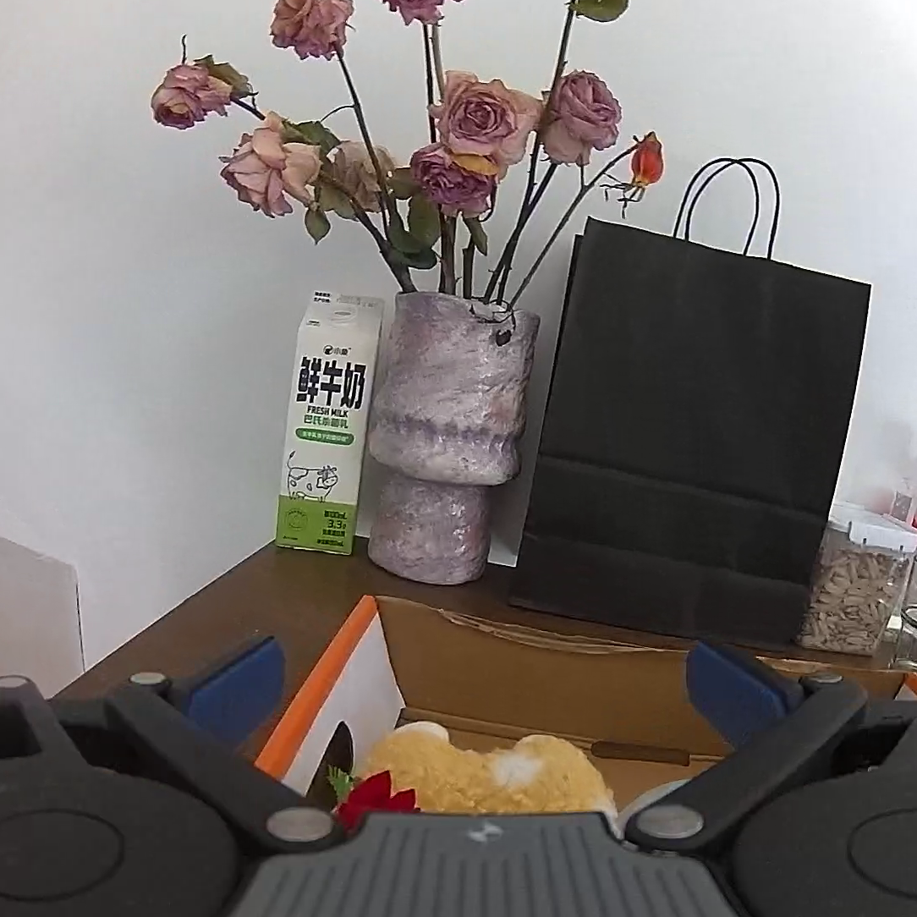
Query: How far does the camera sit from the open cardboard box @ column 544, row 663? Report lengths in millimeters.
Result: around 322 millimeters
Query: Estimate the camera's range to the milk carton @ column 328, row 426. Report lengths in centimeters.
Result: around 53.8 centimeters
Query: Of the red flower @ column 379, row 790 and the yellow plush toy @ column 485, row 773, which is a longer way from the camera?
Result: the yellow plush toy
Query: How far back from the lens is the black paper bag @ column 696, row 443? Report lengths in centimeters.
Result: around 49.1 centimeters
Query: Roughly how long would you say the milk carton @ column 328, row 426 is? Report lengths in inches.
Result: around 9.1 inches
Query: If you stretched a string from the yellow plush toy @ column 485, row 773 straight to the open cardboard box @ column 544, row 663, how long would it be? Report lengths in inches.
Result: around 4.3 inches
